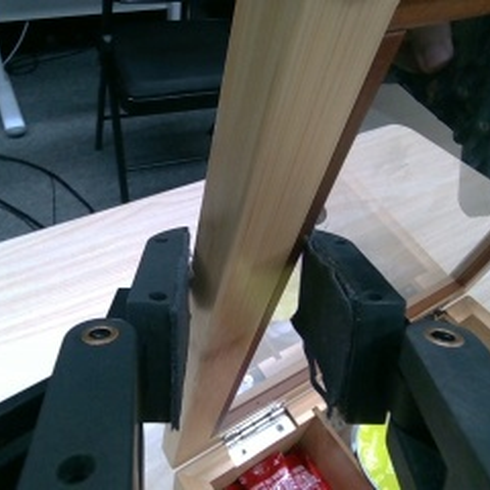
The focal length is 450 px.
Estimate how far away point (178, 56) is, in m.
1.174
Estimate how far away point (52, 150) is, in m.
1.541
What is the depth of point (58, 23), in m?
2.074
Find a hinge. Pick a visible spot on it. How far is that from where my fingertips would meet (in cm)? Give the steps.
Where the fingertips would meet: pixel (248, 274), depth ≈ 11.4 cm
Hinge: pixel (268, 425), depth ≈ 22.7 cm
Ahead = object depth − fingertip depth = 22.7 − 11.4 = 11.3 cm
Right of the fingertips ≈ 2.0 cm
Down from the fingertips ≈ 8.5 cm
Total distance = √(ahead² + right² + down²) = √(11.3² + 2.0² + 8.5²) = 14.3 cm
